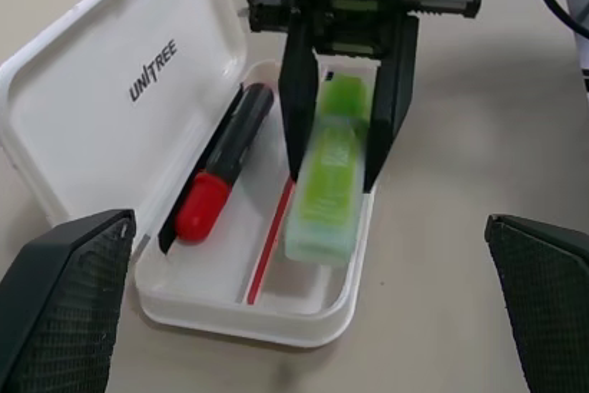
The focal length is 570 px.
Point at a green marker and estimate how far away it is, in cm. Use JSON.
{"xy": [328, 172], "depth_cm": 22.3}
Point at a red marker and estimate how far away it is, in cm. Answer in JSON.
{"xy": [221, 169], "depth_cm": 27.3}
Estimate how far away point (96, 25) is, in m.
0.228
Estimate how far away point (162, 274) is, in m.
0.247
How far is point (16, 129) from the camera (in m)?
0.191
